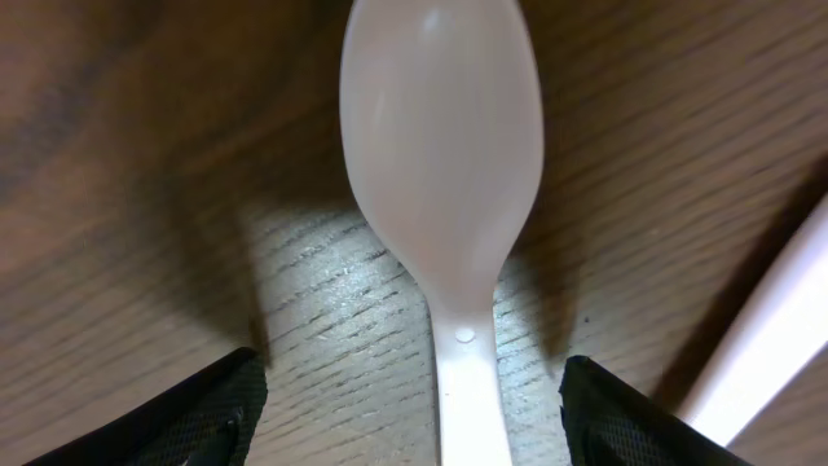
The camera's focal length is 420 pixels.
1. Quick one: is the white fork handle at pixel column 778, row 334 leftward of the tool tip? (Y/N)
N
